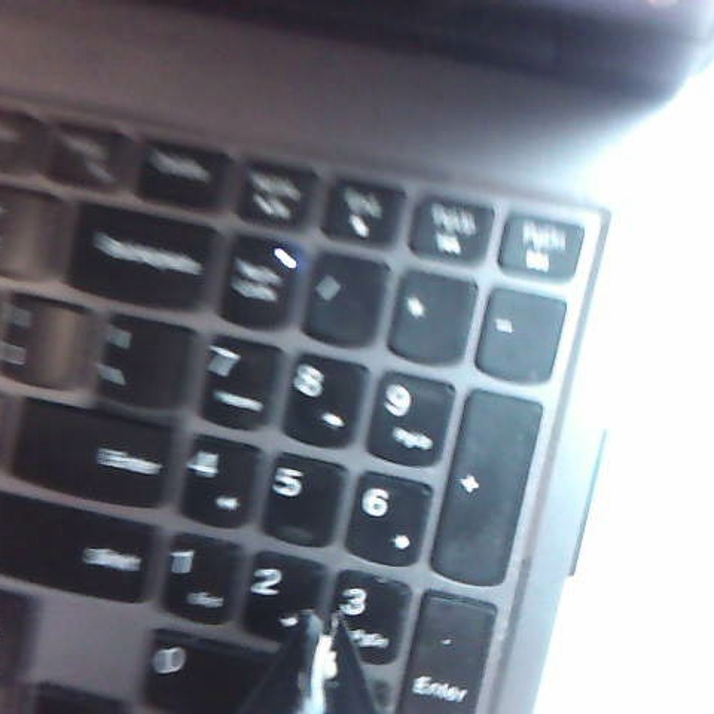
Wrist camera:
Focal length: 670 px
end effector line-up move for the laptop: 2 cm left and 3 cm up
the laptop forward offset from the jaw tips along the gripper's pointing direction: 5 cm
